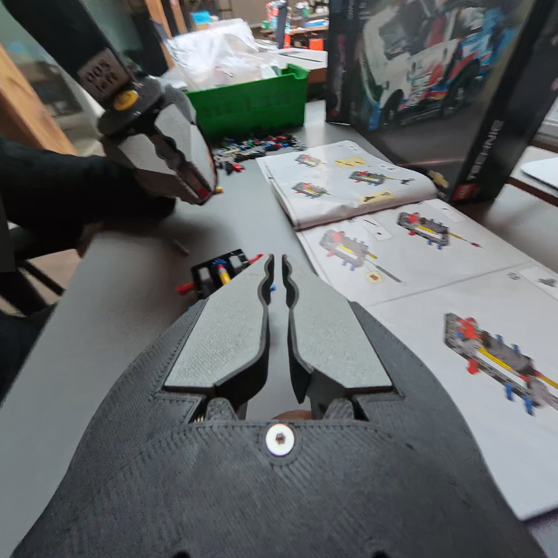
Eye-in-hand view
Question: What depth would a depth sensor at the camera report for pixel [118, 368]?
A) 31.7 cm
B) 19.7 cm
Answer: B)

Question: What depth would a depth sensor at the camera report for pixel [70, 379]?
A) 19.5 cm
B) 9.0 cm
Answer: A)

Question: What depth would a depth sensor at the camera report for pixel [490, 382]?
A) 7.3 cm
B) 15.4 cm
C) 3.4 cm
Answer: B)

